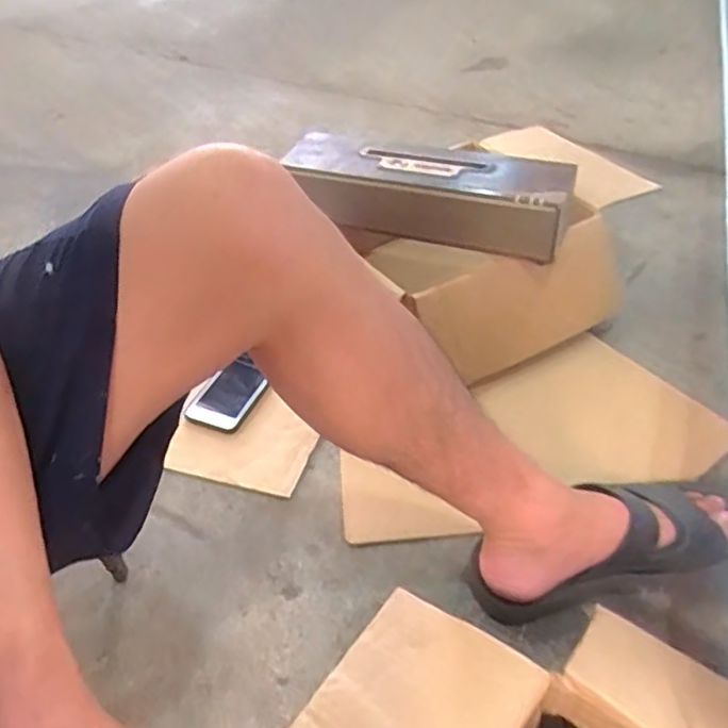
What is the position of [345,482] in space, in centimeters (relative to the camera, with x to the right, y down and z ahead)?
(-2.2, 13.8, 73.6)

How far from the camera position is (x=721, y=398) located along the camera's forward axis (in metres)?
0.82

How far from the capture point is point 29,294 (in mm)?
387

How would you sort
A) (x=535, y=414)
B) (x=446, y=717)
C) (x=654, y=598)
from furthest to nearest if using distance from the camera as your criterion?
(x=535, y=414) → (x=654, y=598) → (x=446, y=717)

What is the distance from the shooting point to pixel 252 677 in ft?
1.95

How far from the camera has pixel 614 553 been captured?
23.39 inches

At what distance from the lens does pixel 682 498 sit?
642 mm

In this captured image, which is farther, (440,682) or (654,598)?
(654,598)

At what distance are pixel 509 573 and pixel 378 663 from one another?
0.16 m

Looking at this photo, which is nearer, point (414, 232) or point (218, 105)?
point (414, 232)

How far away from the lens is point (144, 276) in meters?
0.38

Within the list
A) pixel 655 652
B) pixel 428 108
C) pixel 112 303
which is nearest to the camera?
pixel 112 303

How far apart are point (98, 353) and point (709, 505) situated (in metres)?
0.58

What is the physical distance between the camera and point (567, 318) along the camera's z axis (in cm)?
78.5

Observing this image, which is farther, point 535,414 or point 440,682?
point 535,414

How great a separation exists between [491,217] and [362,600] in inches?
18.79

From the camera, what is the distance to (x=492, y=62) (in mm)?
1901

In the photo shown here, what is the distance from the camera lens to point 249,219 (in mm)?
389

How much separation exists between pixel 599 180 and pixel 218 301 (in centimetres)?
81.4

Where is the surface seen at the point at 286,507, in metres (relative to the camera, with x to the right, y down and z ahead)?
(-0.088, 0.164, 0.726)

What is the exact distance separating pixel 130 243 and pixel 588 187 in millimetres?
851

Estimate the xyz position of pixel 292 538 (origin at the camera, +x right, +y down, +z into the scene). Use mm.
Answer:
(-79, 191, 696)

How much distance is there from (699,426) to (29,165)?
5.012 feet
